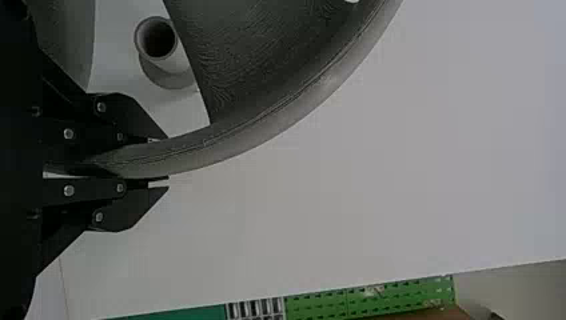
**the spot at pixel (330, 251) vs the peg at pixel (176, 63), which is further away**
spot at pixel (330, 251)

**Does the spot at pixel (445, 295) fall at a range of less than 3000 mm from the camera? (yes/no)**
yes

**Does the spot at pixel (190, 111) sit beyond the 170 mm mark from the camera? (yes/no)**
yes

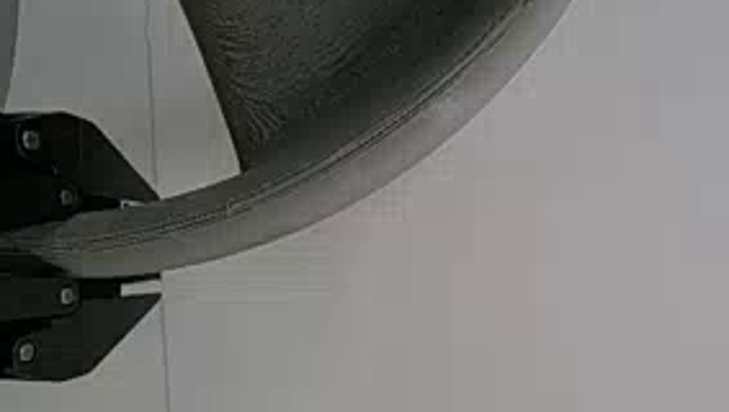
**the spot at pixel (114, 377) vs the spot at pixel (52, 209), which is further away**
spot at pixel (114, 377)

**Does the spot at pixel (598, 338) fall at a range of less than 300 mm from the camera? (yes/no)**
no

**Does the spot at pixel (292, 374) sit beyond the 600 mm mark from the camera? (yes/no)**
no

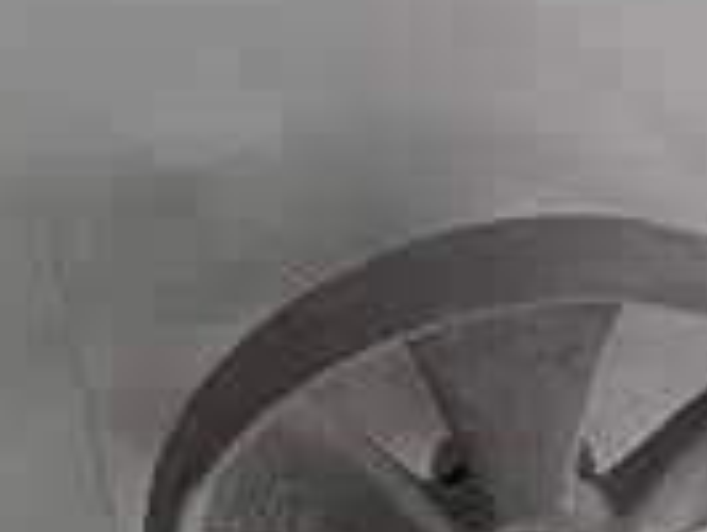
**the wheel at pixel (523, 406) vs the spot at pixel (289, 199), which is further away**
spot at pixel (289, 199)

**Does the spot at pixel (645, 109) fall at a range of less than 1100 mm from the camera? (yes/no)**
yes

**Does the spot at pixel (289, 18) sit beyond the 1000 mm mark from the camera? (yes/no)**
no

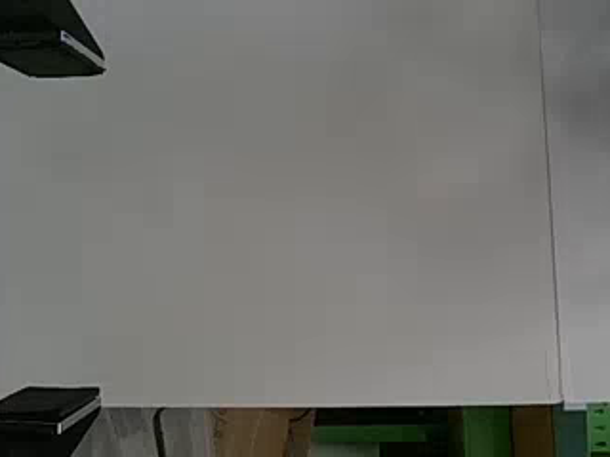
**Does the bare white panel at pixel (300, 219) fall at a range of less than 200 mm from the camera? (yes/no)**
no

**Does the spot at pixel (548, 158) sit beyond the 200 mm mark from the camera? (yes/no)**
yes

